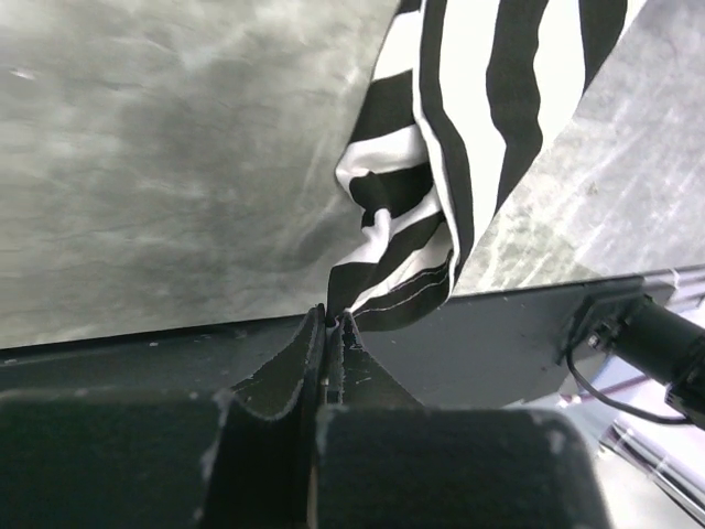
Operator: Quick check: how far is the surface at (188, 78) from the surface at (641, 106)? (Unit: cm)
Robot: 27.3
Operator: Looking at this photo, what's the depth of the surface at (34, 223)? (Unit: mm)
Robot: 119
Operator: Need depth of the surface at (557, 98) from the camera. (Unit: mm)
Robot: 186
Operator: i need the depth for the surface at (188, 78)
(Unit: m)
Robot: 0.123
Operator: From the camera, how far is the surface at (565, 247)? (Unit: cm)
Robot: 29.9
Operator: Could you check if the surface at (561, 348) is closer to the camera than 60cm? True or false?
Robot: true
